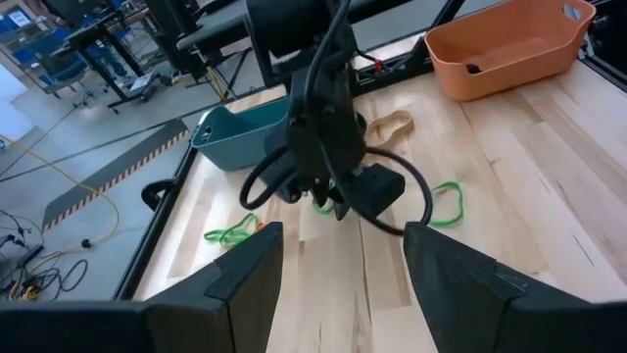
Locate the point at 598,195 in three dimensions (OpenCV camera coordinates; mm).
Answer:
(292, 17, 326)

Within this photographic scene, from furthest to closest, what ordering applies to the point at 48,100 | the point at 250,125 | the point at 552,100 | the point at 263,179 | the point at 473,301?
the point at 48,100 → the point at 250,125 → the point at 552,100 → the point at 263,179 → the point at 473,301

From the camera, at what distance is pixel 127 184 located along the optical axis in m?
2.678

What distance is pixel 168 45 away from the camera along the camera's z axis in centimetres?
360.9

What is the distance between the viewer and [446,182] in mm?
408

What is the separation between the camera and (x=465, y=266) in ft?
0.237

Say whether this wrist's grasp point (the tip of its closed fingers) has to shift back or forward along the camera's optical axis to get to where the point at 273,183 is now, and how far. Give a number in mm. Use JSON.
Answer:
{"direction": "forward", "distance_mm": 208}

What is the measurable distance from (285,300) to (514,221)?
273 mm

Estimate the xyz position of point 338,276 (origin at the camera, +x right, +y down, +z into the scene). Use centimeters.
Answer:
(2.6, 11.4, 37.5)

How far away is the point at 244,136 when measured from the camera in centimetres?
53.7

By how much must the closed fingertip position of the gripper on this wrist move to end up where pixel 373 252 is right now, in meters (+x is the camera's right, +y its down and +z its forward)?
(0.058, 0.068, 0.269)

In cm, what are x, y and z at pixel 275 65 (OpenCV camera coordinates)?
(-3.5, -9.9, 27.5)

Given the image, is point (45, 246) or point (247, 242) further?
point (45, 246)

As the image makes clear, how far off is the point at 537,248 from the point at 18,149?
5.858 m

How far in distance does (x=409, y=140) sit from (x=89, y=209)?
9.722ft

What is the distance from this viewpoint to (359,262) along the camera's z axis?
0.378m

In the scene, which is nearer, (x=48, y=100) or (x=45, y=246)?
(x=45, y=246)

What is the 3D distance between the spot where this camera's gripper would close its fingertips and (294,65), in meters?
0.199

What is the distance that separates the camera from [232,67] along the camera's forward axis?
3743mm

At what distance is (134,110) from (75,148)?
814 millimetres

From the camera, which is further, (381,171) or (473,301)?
(381,171)

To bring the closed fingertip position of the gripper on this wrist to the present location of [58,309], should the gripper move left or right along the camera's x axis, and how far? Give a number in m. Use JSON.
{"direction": "left", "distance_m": 0.039}

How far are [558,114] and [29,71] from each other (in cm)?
628.8

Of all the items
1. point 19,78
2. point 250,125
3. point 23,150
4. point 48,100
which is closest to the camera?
point 250,125

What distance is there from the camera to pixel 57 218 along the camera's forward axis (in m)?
2.730

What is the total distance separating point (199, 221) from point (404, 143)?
365 millimetres

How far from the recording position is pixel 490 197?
0.372 m
